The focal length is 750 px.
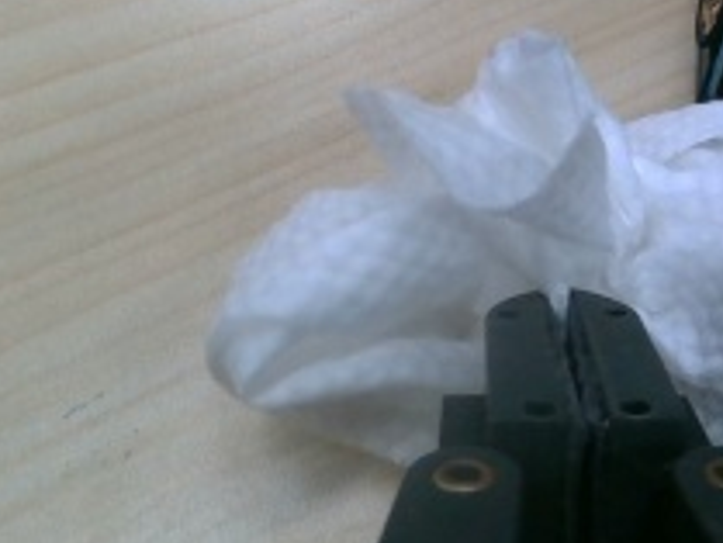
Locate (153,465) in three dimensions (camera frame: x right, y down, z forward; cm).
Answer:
(-3.2, 3.0, 12.2)

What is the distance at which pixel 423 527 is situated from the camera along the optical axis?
0.198 ft

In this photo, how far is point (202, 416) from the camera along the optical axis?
125 millimetres

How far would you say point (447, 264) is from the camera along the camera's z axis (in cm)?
9.6

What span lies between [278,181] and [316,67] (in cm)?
2.8

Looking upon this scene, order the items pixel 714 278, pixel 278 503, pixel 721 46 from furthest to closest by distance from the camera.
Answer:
pixel 721 46, pixel 278 503, pixel 714 278

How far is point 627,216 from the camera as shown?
9.9 cm

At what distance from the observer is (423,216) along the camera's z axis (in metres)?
0.097

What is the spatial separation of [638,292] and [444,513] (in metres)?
0.048

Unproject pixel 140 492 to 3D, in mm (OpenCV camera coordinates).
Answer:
(-33, 34, 121)

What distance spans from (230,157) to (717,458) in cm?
10.7

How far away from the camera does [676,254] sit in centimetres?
9.4

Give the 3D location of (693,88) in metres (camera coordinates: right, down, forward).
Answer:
(0.070, -0.039, 0.152)

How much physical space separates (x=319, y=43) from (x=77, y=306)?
7.0cm

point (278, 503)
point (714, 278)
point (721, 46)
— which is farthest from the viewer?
point (721, 46)

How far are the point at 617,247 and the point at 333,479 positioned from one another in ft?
0.189

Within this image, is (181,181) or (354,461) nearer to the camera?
(354,461)

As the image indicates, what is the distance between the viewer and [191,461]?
0.122 metres

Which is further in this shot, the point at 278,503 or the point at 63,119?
the point at 63,119

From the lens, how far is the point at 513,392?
7.6cm

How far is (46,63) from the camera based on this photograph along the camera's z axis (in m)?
0.157

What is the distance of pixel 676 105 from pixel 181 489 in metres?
0.119

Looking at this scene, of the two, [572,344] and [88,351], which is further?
[88,351]
